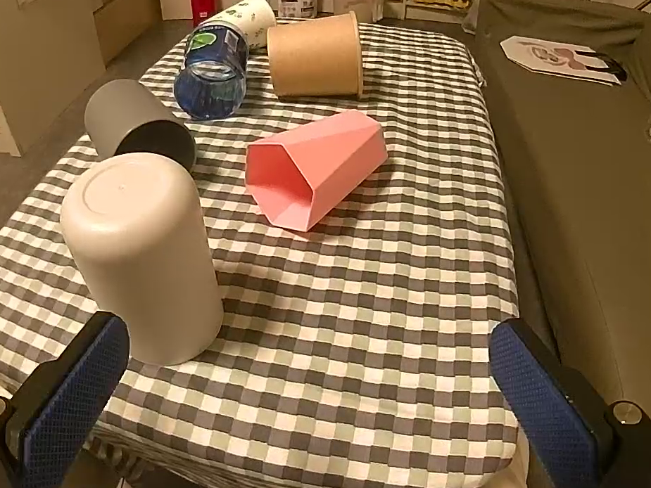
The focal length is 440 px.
**Question:** If the brown paper cup near (317,57) had been mistakenly moved to exactly where the dark grey cylindrical cup near (125,117) is, which way would it need to go back in the image, right or left?
**Answer:** Right

**Question:** Drawing a vertical line through the brown paper cup near (317,57), how many of the dark grey cylindrical cup near (125,117) and the brown paper cup near (317,57) lie strictly to its left in the picture: none or one?
**Answer:** One

